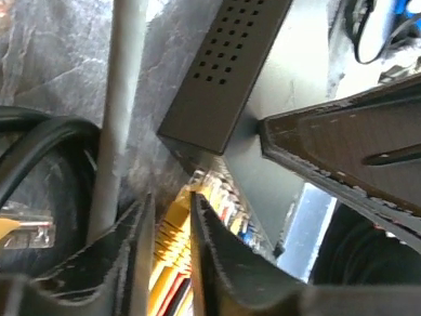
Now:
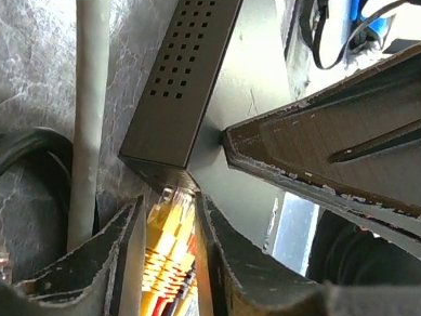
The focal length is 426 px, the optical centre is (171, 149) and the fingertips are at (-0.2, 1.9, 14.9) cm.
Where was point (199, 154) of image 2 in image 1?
[235, 141]
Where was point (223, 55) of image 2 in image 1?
[271, 46]
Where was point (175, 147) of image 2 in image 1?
[214, 132]
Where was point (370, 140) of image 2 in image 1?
[408, 147]
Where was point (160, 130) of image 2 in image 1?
[201, 113]
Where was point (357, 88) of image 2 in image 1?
[402, 93]
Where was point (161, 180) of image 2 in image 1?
[195, 162]
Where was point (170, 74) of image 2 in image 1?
[216, 58]
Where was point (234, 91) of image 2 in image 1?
[276, 81]
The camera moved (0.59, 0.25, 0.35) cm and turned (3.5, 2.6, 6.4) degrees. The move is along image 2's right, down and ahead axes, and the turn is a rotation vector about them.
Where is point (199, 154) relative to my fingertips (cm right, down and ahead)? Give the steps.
Same point in image 1: (235, 141)
Lens distortion: small
Corrected for the turn = (235, 141) rotated by (-3.5, -2.6, -6.4) degrees = (216, 161)
Disparity in x = 216 - 199 = 17 px
Pixels from centre = 216 - 171 = 45 px
Depth = (focal length * move right - pixels from centre * move ahead) / disparity = (426 * 0.59 - 45 * 0.35) / 17 = (251.34 - 15.75) / 17 = 235.59 / 17 = 13.9 cm
Right of the camera = (x - centre x) * depth / focal length = (199 - 171) * 13.9 / 426 = 0.9 cm
Down from the camera = (y - centre y) * depth / focal length = (154 - 149) * 13.9 / 426 = 0.2 cm
Offset = (right, down, depth) - fingertips = (0.9, 0.2, 13.9) - (-0.2, 1.9, 14.9) = (1.1, -1.7, -1.0) cm
Between the fingers? no
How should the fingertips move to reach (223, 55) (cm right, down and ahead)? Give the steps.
Same point in image 1: (271, 46)
Lens distortion: small
Corrected for the turn = (271, 46) rotated by (-3.5, -2.6, -6.4) degrees = (239, 65)
Disparity in x = 239 - 223 = 16 px
Pixels from centre = 239 - 171 = 68 px
Depth = (focal length * move right - pixels from centre * move ahead) / disparity = (426 * 0.59 - 68 * 0.35) / 16 = (251.34 - 23.8) / 16 = 227.54 / 16 = 14.2 cm
Right of the camera = (x - centre x) * depth / focal length = (223 - 171) * 14.2 / 426 = 1.7 cm
Down from the camera = (y - centre y) * depth / focal length = (55 - 149) * 14.2 / 426 = -3.1 cm
Offset = (right, down, depth) - fingertips = (1.7, -3.1, 14.2) - (-0.2, 1.9, 14.9) = (1.9, -5.0, -0.7) cm
Between the fingers? no
